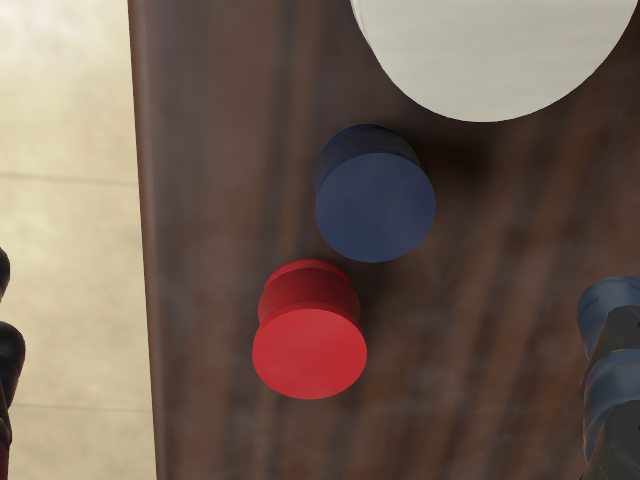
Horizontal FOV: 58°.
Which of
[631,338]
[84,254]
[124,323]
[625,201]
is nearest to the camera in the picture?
[631,338]

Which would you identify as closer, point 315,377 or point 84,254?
point 315,377

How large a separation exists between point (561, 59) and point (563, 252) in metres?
0.16

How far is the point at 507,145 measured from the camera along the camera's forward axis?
308 mm

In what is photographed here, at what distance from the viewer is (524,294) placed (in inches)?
13.93

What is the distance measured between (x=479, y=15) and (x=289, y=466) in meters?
0.34

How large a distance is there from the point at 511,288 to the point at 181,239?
20.0 cm

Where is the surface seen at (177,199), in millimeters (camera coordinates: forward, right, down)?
(319, -79, -22)

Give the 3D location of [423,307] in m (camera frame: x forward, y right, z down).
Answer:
(0.357, 0.064, 0.042)

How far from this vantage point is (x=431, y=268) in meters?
0.34

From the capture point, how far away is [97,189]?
1129 mm

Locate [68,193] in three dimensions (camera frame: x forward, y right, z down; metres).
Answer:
(1.132, -0.495, -0.091)

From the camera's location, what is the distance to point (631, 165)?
315 mm

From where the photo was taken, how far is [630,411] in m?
0.09

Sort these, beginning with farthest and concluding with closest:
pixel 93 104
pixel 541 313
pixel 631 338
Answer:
pixel 93 104, pixel 541 313, pixel 631 338

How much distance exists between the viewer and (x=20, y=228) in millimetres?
1165

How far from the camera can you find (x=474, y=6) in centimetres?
20.5

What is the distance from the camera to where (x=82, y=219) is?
1.16 metres

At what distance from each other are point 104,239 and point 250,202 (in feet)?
3.12

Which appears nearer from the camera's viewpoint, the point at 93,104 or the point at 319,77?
the point at 319,77

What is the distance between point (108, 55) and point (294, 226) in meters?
0.83

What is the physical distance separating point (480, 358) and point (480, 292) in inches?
2.05
